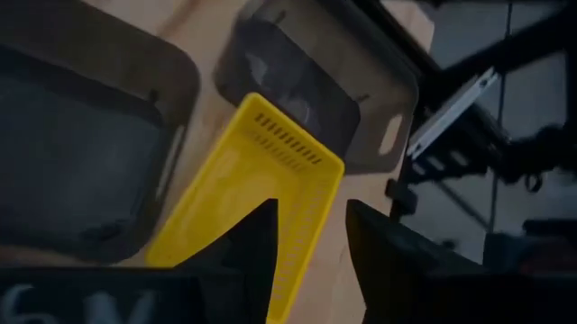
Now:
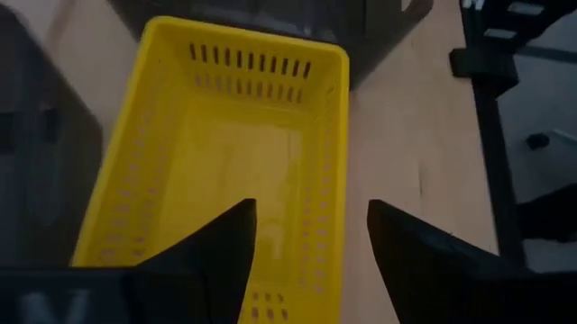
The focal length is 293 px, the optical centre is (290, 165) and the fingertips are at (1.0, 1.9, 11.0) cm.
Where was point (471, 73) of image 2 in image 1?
[394, 197]
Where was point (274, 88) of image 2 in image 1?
[289, 158]
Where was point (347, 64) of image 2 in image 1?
[342, 173]
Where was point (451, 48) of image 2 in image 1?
[390, 177]
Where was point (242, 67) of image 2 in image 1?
[281, 140]
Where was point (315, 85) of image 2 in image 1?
[315, 171]
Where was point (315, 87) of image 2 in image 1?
[314, 172]
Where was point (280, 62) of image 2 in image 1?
[305, 150]
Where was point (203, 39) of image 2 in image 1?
[272, 116]
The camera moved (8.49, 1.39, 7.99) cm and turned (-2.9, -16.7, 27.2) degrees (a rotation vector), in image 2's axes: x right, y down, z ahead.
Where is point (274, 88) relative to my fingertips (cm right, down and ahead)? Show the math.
Match in image 1: (289, 158)
Lens distortion: small
With the camera's turn undone = (289, 158) rotated by (2.9, 16.7, -27.2) degrees = (367, 124)
Disparity in x = 367 − 274 = 93 px
Pixels from centre = 367 − 290 = 77 px
Depth = (focal length × move right − pixels from centre × move ahead) ÷ disparity = (293 × 8.49 − 77 × 7.99) ÷ 93 = (2487.57 − 615.23) ÷ 93 = 1872.34 ÷ 93 = 20.1 cm
Right of the camera = (x − centre x) × depth ÷ focal length = (274 − 290) × 20.1 ÷ 293 = -1.1 cm
Down from the camera = (y − centre y) × depth ÷ focal length = (88 − 165) × 20.1 ÷ 293 = -5.3 cm
Offset = (right, down, depth) − fingertips = (-1.1, -5.3, 20.1) − (1.0, 1.9, 11.0) = (-2.1, -7.2, 9.1) cm
Between the fingers? no
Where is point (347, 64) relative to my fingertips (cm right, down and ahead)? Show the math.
Match in image 1: (342, 173)
Lens distortion: small
With the camera's turn undone = (342, 173) rotated by (2.9, 16.7, -27.2) degrees = (428, 110)
Disparity in x = 428 − 347 = 81 px
Pixels from centre = 428 − 290 = 138 px
Depth = (focal length × move right − pixels from centre × move ahead) ÷ disparity = (293 × 8.49 − 138 × 7.99) ÷ 81 = (2487.57 − 1102.62) ÷ 81 = 1384.95 ÷ 81 = 17.1 cm
Right of the camera = (x − centre x) × depth ÷ focal length = (347 − 290) × 17.1 ÷ 293 = 3.3 cm
Down from the camera = (y − centre y) × depth ÷ focal length = (64 − 165) × 17.1 ÷ 293 = -5.9 cm
Offset = (right, down, depth) − fingertips = (3.3, -5.9, 17.1) − (1.0, 1.9, 11.0) = (2.3, -7.8, 6.1) cm
Between the fingers? no
